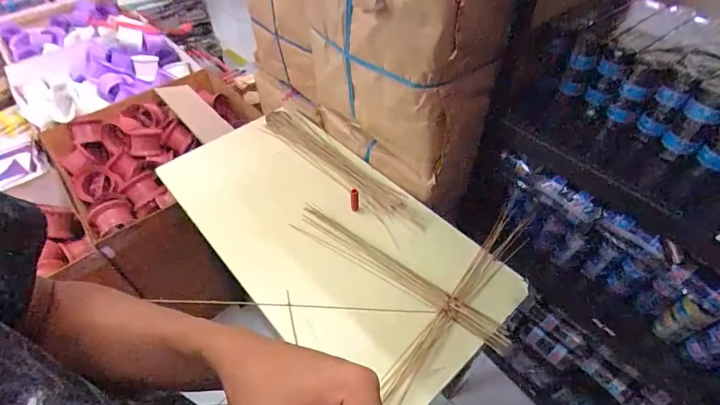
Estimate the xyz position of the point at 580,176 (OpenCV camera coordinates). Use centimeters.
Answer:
(44.0, -5.3, 76.7)

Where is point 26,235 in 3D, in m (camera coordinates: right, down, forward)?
(-0.243, 0.024, 0.274)

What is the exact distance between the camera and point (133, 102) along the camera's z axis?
1.35 meters

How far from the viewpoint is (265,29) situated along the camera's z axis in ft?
3.56

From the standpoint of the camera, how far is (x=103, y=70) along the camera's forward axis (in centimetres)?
155.6

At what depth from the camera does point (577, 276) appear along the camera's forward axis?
90.8 cm

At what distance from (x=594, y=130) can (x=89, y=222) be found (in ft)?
4.07

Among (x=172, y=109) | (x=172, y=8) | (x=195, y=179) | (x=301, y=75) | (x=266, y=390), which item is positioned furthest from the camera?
(x=172, y=8)

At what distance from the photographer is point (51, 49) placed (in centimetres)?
184.4

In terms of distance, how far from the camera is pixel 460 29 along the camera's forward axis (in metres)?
0.58

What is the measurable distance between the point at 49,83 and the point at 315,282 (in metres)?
1.63

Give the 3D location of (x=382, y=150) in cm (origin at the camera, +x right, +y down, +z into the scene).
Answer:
(5.1, -12.2, 89.0)

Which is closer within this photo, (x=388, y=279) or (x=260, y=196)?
(x=388, y=279)

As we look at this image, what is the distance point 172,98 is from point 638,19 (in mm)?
1368

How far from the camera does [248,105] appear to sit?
146.8 cm

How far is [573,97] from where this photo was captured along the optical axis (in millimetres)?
759

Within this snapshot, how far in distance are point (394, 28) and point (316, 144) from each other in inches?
16.72

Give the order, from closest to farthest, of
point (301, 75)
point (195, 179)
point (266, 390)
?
1. point (266, 390)
2. point (195, 179)
3. point (301, 75)

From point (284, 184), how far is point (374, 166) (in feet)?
0.72

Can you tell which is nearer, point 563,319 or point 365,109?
point 365,109

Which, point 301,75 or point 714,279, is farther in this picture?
point 301,75

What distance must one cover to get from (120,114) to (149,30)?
2.250ft

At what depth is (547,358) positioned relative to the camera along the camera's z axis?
3.357 ft
